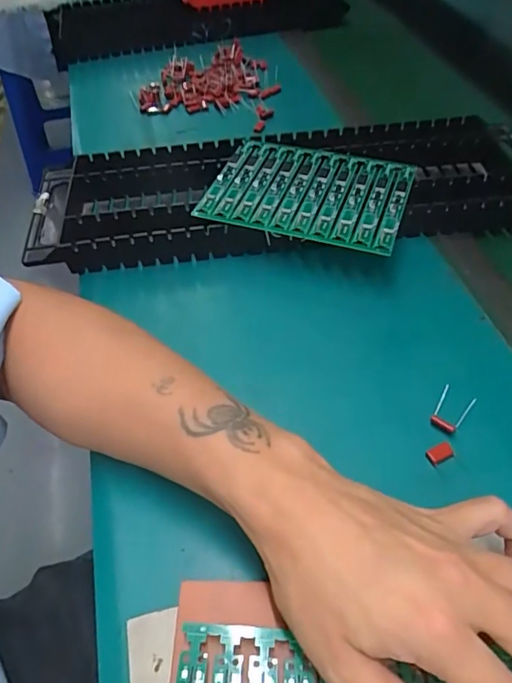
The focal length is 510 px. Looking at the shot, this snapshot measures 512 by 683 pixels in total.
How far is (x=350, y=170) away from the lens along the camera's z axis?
446mm

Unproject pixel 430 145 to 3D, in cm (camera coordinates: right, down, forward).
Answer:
(16.9, -19.0, 49.4)

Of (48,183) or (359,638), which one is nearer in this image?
(359,638)

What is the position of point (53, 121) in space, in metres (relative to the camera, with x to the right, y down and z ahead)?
(-0.677, -0.738, 1.703)

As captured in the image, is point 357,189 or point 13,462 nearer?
point 357,189

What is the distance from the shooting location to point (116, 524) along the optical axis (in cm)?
30.9

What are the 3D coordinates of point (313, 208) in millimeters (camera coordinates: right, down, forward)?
(47, -109, 418)

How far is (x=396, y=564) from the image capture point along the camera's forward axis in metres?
0.218

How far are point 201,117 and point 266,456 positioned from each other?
0.472m

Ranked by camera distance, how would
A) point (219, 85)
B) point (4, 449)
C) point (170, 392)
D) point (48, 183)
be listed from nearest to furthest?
point (170, 392) < point (48, 183) < point (219, 85) < point (4, 449)

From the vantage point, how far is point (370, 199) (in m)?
0.419

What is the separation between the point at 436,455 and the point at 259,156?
11.92 inches

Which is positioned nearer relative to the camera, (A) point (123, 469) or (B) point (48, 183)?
(A) point (123, 469)

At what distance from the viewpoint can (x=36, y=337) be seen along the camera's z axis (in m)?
0.307

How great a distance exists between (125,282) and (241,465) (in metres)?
0.238

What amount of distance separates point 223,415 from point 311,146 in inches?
12.60

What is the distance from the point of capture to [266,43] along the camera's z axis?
0.742m

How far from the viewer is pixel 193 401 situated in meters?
0.279

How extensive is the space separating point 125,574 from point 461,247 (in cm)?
36.5

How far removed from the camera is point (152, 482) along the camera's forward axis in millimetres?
309

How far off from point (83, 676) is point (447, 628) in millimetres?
346

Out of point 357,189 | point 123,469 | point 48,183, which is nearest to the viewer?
point 123,469

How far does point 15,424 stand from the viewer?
1027mm
